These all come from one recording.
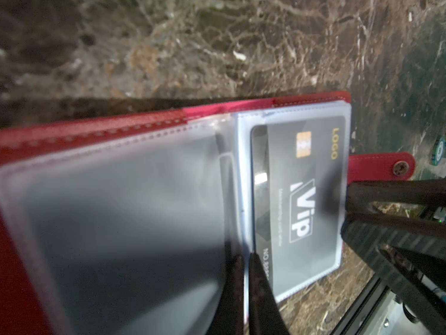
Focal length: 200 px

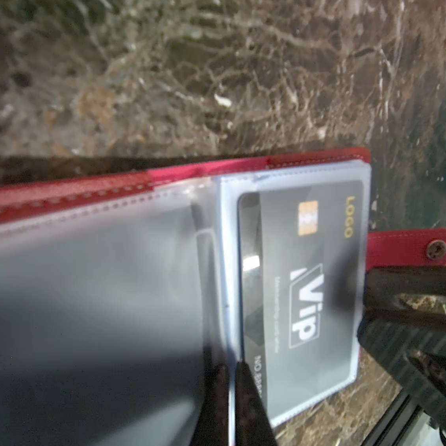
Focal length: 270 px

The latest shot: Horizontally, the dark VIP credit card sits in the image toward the right.
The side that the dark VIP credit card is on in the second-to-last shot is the right.
